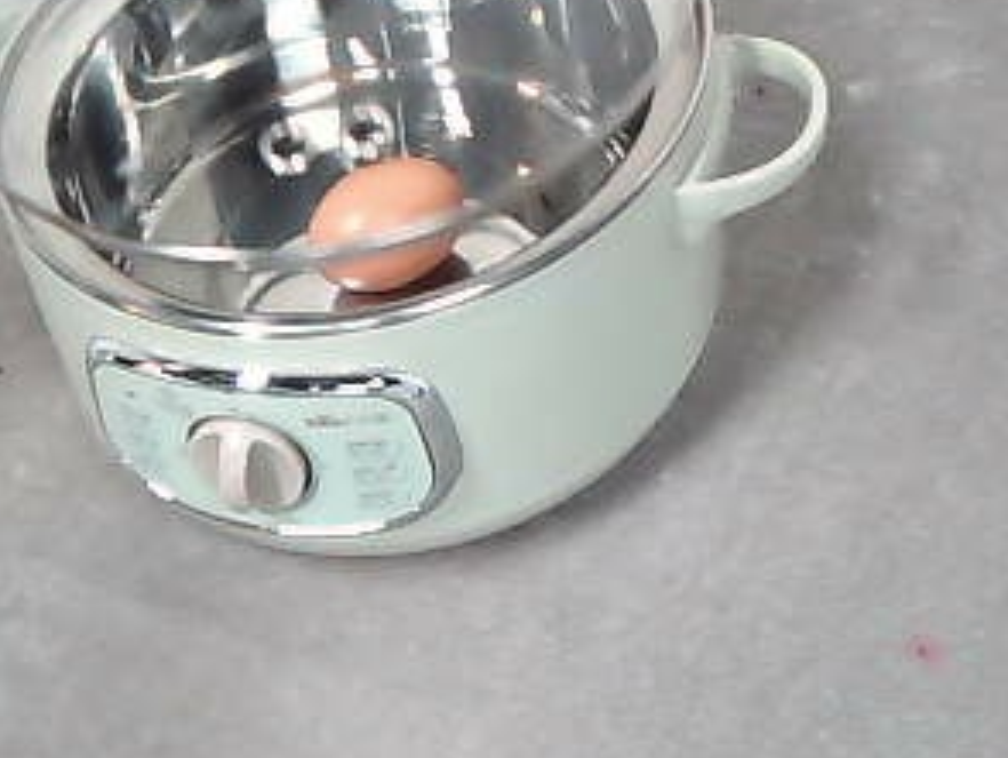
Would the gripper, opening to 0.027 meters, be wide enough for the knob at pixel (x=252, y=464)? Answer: no
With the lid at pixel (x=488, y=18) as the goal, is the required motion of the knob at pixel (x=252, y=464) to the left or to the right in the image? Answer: right
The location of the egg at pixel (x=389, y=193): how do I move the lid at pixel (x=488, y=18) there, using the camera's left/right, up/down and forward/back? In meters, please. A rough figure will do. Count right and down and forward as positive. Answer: [-0.04, +0.06, -0.01]
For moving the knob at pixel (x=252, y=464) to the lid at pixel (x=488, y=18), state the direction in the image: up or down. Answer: up
